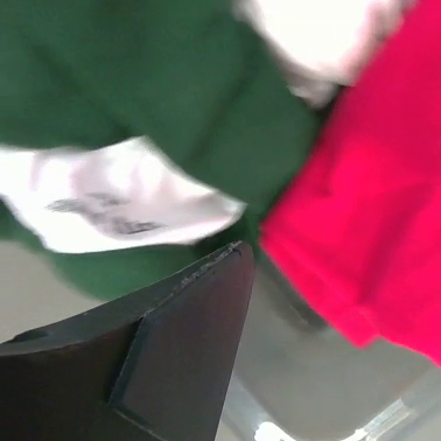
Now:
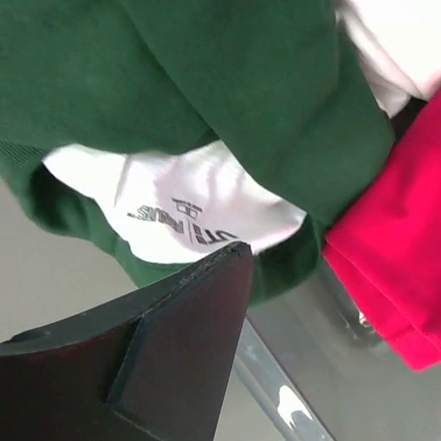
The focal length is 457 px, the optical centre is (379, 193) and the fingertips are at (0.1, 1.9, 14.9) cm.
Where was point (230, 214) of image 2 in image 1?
[158, 206]
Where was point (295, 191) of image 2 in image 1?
[226, 181]
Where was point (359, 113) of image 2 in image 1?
[275, 101]
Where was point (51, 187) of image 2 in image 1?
out of view
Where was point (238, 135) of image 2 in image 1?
[156, 127]
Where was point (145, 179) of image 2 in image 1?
[60, 174]
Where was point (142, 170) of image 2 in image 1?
[57, 166]
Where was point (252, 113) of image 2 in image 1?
[163, 105]
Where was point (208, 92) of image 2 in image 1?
[113, 86]
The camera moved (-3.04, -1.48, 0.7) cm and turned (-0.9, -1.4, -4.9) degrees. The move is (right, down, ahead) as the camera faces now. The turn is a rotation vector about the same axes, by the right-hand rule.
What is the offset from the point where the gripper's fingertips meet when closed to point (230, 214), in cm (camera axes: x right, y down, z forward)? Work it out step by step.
Same point in image 1: (158, 206)
Lens distortion: small
Corrected for the turn = (158, 206) rotated by (0.9, 1.4, 4.9) degrees = (172, 180)
Disparity in x = 172 - 230 = -58 px
Pixels from centre = 172 - 379 = -207 px
Depth = (focal length * move right - pixels from centre * move ahead) / disparity = (457 * (-3.04) - (-207) * 0.7) / (-58) = (-1389.28 - (-144.9)) / (-58) = -1244.38 / (-58) = 21.5 cm
Right of the camera = (x - centre x) * depth / focal length = (230 - 379) * 21.5 / 457 = -7.0 cm
Down from the camera = (y - centre y) * depth / focal length = (214 - 193) * 21.5 / 457 = 1.0 cm
From the fingertips = (right, down, depth) - fingertips = (-7.0, 1.0, 21.5) - (0.1, 1.9, 14.9) = (-7.1, -0.9, 6.6) cm
Between the fingers? no
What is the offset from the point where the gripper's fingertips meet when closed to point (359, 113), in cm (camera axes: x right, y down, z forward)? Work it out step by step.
Same point in image 1: (275, 101)
Lens distortion: small
Corrected for the turn = (275, 101) rotated by (0.9, 1.4, 4.9) degrees = (295, 86)
Disparity in x = 295 - 359 = -64 px
Pixels from centre = 295 - 379 = -84 px
Depth = (focal length * move right - pixels from centre * move ahead) / disparity = (457 * (-3.04) - (-84) * 0.7) / (-64) = (-1389.28 - (-58.8)) / (-64) = -1330.48 / (-64) = 20.8 cm
Right of the camera = (x - centre x) * depth / focal length = (359 - 379) * 20.8 / 457 = -0.9 cm
Down from the camera = (y - centre y) * depth / focal length = (113 - 193) * 20.8 / 457 = -3.6 cm
From the fingertips = (right, down, depth) - fingertips = (-0.9, -3.6, 20.8) - (0.1, 1.9, 14.9) = (-1.0, -5.5, 5.9) cm
Between the fingers? no
